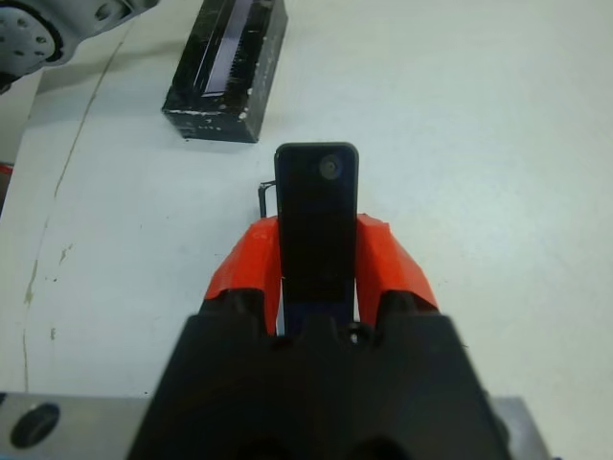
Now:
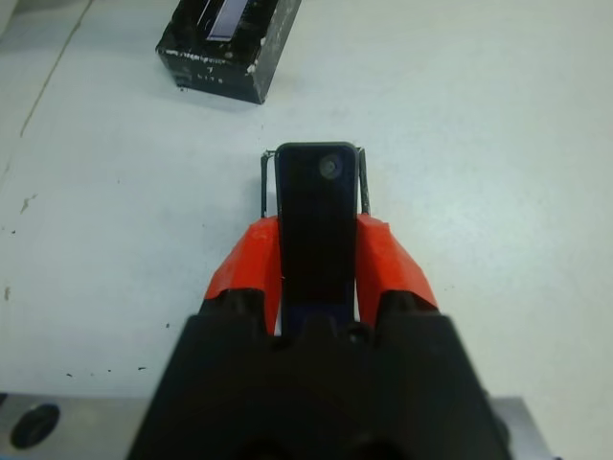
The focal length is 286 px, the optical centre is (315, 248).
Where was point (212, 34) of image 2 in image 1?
[206, 92]
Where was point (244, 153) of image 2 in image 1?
[244, 188]
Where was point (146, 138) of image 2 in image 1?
[160, 185]
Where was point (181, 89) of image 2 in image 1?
[186, 140]
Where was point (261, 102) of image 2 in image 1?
[256, 140]
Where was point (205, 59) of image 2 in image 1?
[203, 113]
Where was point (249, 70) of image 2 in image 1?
[241, 117]
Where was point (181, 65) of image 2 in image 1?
[184, 121]
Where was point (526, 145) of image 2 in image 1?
[500, 143]
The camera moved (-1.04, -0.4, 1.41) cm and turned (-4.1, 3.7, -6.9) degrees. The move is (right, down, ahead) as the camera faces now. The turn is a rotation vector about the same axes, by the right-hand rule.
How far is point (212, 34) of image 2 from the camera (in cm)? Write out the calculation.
Match in image 1: (206, 92)
Lens distortion: small
Corrected for the turn = (206, 92) rotated by (4.1, -3.7, 6.9) degrees = (201, 46)
Parallax in y = 46 − 34 = 12 px
Pixels from centre = 46 − 248 = -202 px
Depth = (focal length × move down − pixels from centre × move ahead) / parallax = (286 × (-0.4) − (-202) × 1.41) / 12 = (-114.4 − (-284.82)) / 12 = 170.42 / 12 = 14.2 cm
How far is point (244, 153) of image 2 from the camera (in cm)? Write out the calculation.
Match in image 1: (244, 188)
Lens distortion: small
Corrected for the turn = (244, 188) rotated by (4.1, -3.7, 6.9) degrees = (232, 155)
Parallax in x = 232 − 244 = -12 px
Pixels from centre = 232 − 315 = -83 px
Depth = (focal length × move right − pixels from centre × move ahead) / parallax = (286 × (-1.04) − (-83) × 1.41) / (-12) = (-297.44 − (-117.03)) / (-12) = -180.41 / (-12) = 15.0 cm
